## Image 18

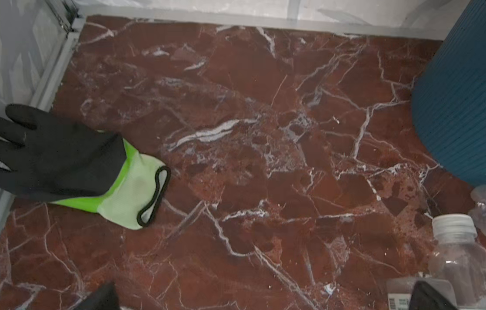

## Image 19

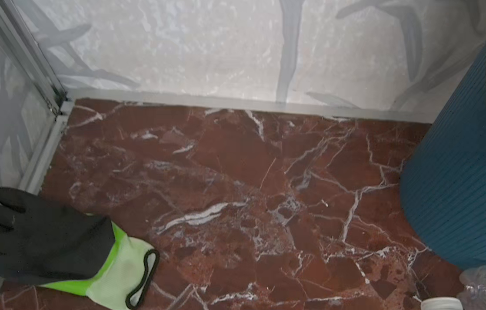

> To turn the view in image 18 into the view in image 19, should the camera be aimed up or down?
up
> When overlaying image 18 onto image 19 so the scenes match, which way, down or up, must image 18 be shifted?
down
